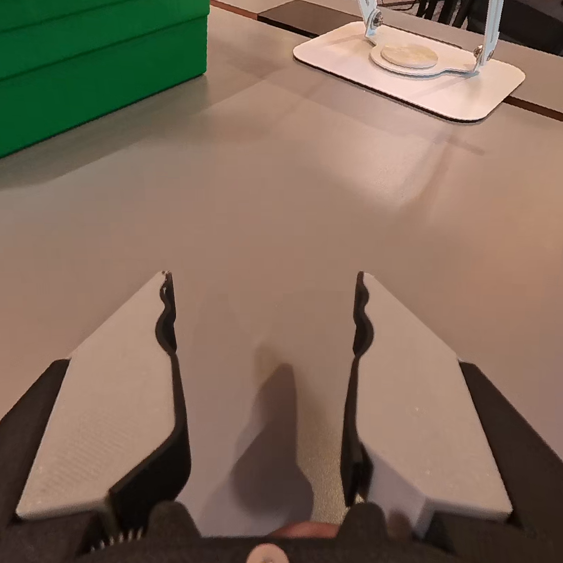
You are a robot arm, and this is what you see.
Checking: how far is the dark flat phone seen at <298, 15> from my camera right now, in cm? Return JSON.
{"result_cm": 54.7}
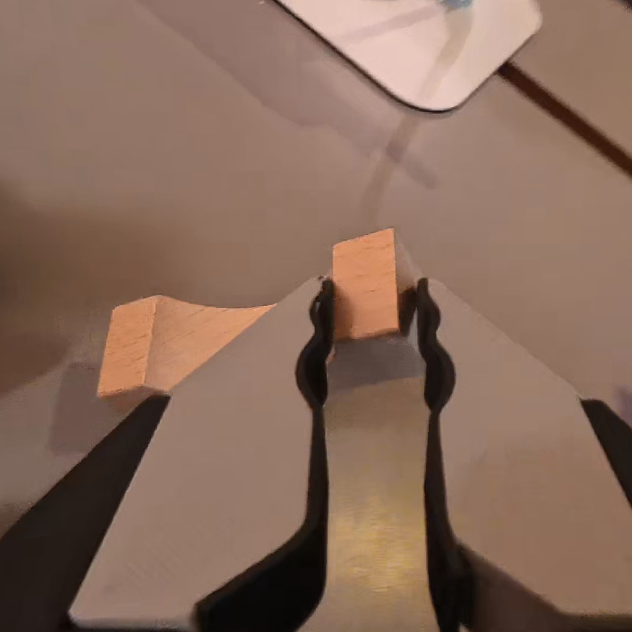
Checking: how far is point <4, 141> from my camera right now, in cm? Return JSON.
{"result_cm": 24.7}
